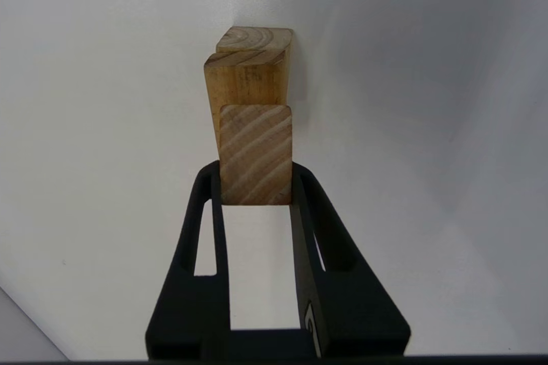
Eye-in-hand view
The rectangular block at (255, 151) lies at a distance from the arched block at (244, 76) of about 3.3 cm.
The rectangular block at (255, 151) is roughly 2.3 cm across.
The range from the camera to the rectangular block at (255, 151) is 10.3 cm.
